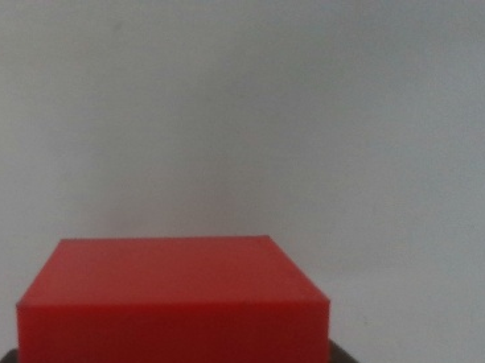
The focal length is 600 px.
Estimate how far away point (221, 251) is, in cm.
14.0
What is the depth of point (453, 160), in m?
0.171
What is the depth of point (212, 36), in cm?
16.5
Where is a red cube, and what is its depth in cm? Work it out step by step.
Position in the image: (173, 324)
Edge pixels: (19, 355), (327, 355)
Apparent size = 327 - 19 = 308 px
Real size ~ 5.2 cm
Depth = focal length * real size / apparent size = 600 * 5.2 / 308 = 10.1 cm
